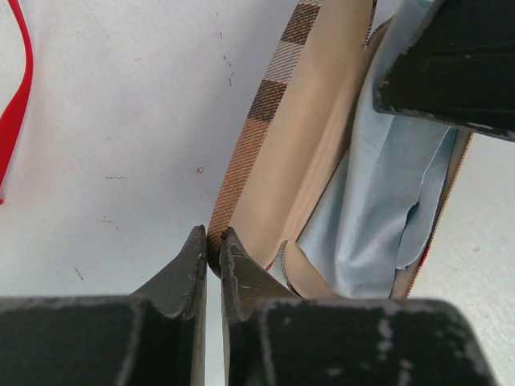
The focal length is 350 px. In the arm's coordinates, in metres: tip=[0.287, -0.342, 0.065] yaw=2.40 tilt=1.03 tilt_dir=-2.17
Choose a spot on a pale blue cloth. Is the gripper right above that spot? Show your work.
Pale blue cloth: at (363, 239)
Going straight down, the gripper lands at: (237, 236)
Error right in the picture ≈ 0.066 m
Error up in the picture ≈ -0.002 m
Picture right, in the arm's axes = (cos(yaw), sin(yaw)) = (cos(2.40), sin(2.40)) = (-0.737, 0.675)
Picture up, in the arm's axes = (-sin(yaw), cos(yaw)) = (-0.675, -0.737)
Move = error right · picture right + error up · picture up = 0.066 · (-0.737, 0.675) + (-0.002) · (-0.675, -0.737) = (-0.047, 0.046) m
Goal = tip + move = (0.287, -0.342) + (-0.047, 0.046) = (0.240, -0.296) m
Distance to move = √((-0.047)² + 0.046²) = 0.066 m
Lined up (within 0.02 m)? 0.066 ≥ 0.02, so no
